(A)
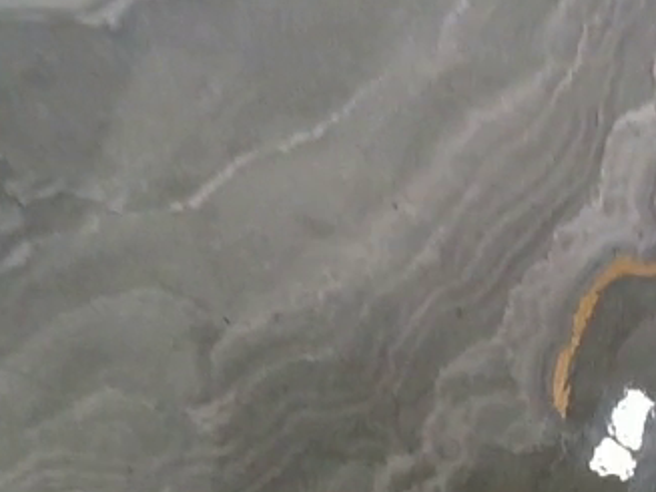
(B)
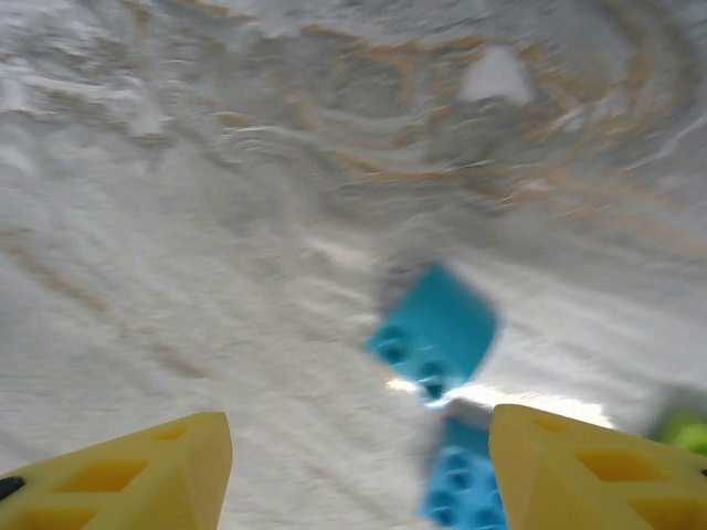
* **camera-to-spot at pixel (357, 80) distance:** 14.8 centimeters
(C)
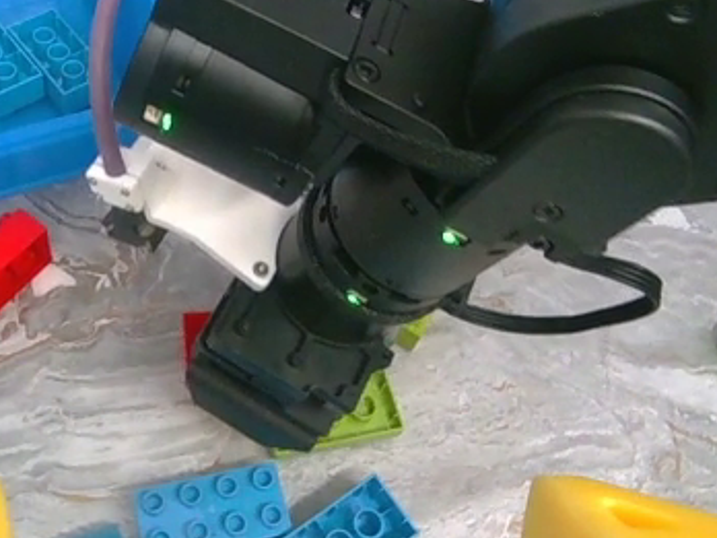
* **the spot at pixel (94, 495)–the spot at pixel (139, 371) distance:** 6.2 centimeters
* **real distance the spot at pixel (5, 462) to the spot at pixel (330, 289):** 18.6 centimeters
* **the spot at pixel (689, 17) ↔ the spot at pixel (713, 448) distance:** 34.0 centimeters
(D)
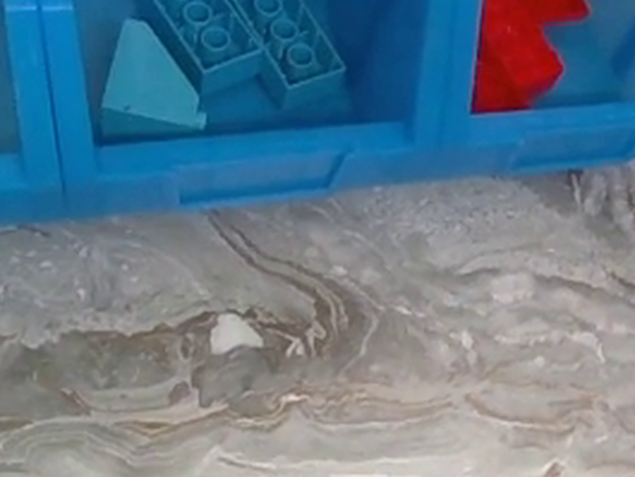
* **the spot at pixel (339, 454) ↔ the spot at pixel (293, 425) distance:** 2.2 centimeters
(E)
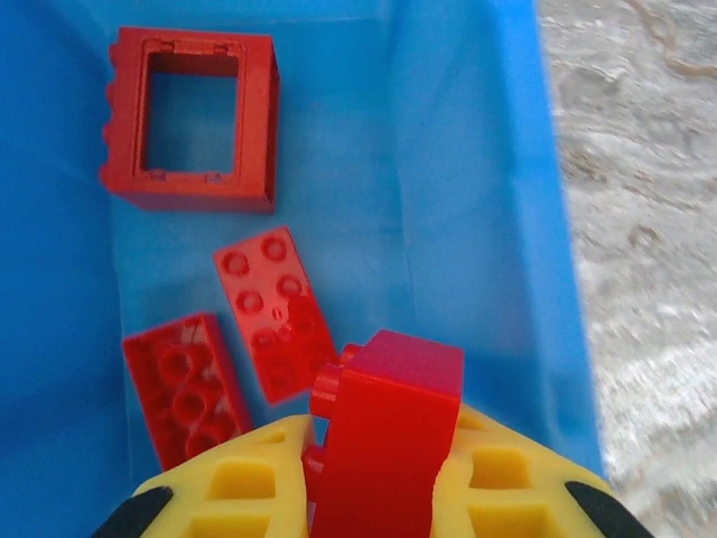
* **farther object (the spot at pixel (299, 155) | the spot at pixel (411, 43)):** the spot at pixel (299, 155)
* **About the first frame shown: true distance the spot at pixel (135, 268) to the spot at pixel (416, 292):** 3.9 centimeters
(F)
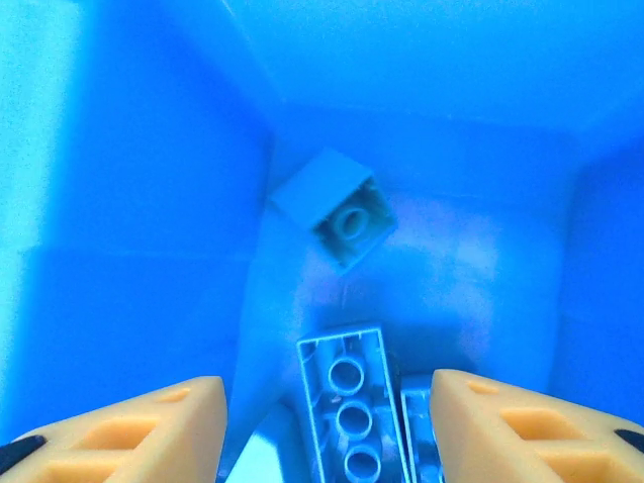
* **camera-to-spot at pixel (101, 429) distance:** 6.9 centimeters
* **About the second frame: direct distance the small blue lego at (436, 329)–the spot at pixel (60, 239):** 17.0 centimeters
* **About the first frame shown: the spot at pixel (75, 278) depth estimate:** 11.1 centimeters
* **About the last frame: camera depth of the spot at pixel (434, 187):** 16.4 centimeters
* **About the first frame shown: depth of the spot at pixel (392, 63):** 11.8 centimeters
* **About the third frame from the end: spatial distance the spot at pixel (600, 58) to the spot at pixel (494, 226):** 12.5 centimeters
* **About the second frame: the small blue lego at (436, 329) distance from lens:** 13.7 centimeters
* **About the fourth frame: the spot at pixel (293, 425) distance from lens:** 39.2 centimeters
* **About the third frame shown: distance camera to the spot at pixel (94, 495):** 35.4 centimeters
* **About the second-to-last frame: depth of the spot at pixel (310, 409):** 7.2 centimeters
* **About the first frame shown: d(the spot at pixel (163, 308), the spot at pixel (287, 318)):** 1.7 centimeters
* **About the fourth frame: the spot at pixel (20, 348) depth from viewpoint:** 38.7 centimeters
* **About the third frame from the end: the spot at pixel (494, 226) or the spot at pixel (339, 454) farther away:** the spot at pixel (494, 226)
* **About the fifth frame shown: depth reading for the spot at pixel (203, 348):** 16.9 centimeters
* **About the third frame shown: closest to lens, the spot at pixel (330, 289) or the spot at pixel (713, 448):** the spot at pixel (330, 289)
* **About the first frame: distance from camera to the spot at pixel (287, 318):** 11.1 centimeters
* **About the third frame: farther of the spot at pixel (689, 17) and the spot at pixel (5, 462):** the spot at pixel (5, 462)
